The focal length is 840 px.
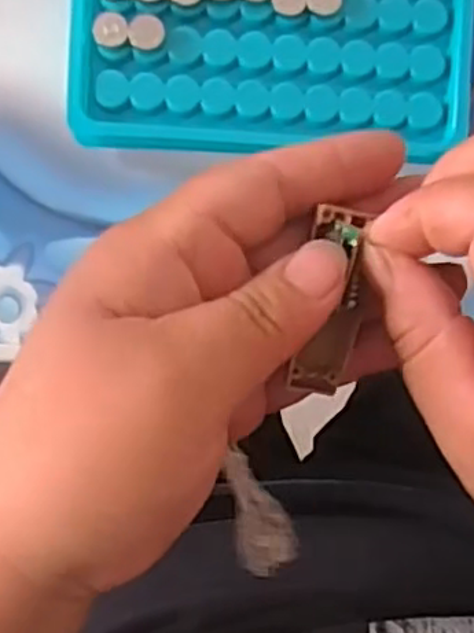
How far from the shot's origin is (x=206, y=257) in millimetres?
202

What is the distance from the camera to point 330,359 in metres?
0.231

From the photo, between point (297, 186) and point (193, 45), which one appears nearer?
point (297, 186)

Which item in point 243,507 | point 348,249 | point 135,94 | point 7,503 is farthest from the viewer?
point 135,94

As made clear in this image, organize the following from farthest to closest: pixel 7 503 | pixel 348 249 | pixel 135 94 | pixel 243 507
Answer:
pixel 135 94 > pixel 243 507 > pixel 348 249 > pixel 7 503

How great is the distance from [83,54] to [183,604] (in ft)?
0.621

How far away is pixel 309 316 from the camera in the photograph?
201 mm

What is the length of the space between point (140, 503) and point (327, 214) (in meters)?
0.088

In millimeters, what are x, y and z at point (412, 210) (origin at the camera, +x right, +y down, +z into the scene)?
(41, -24, 200)

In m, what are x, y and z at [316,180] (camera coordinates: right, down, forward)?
(0.020, -0.034, 0.218)

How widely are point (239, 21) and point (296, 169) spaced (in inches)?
3.78

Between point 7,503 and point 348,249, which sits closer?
point 7,503

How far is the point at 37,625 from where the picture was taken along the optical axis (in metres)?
0.197

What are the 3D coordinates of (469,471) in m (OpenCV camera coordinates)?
(0.060, 0.040, 0.212)

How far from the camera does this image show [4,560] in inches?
7.04

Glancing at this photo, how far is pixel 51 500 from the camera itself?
178mm

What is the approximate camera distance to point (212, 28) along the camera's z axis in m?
0.289

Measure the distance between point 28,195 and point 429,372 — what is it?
0.520 ft

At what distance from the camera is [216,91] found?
0.288 meters

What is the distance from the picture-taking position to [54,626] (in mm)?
203

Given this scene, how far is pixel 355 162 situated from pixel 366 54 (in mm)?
85

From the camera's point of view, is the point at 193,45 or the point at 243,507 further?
the point at 193,45

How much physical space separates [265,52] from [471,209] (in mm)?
125
